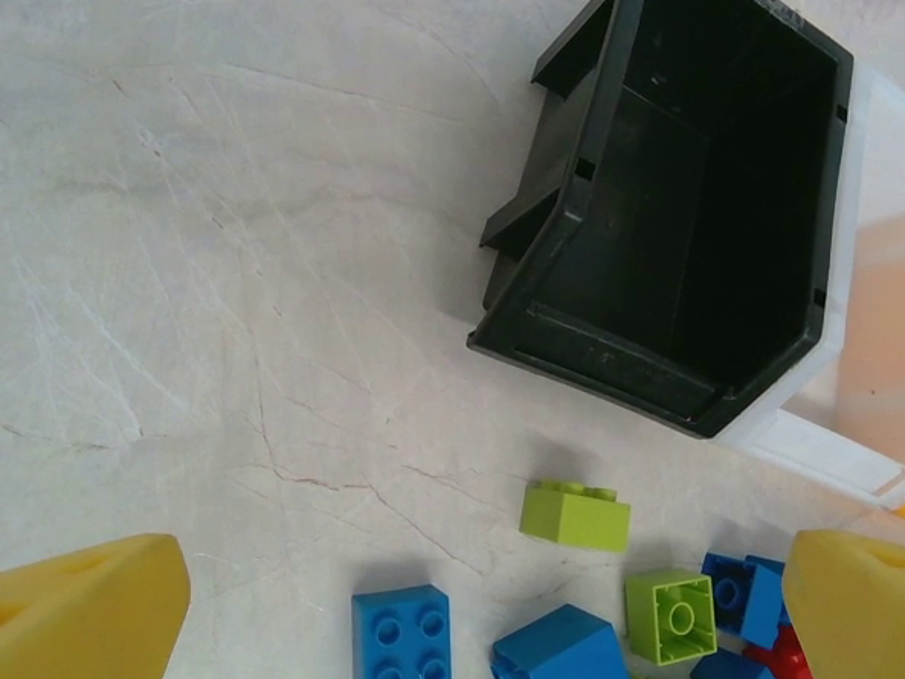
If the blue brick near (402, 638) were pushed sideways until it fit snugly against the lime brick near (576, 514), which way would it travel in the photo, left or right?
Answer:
Right
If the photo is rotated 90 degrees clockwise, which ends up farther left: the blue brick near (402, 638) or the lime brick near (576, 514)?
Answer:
The blue brick
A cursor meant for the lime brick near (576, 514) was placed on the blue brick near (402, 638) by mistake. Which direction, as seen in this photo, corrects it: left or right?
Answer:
Right
